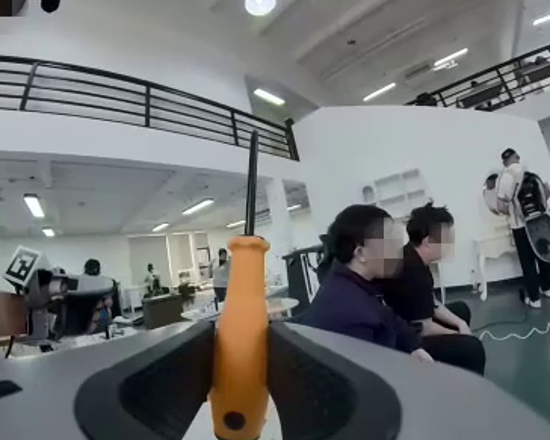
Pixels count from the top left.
Q1. Estimate depth: pixel (251, 15).
[a] 208 centimeters [b] 1551 centimeters [c] 794 centimeters [d] 406 centimeters
A1. d

Q2. Of the two, pixel (83, 94) and pixel (364, 242), which one is farther back?
[a] pixel (364, 242) [b] pixel (83, 94)
A2. b

Q3. Has pixel (419, 162) got more than 140 centimeters of space between it and the camera?
[a] No [b] Yes
A3. b

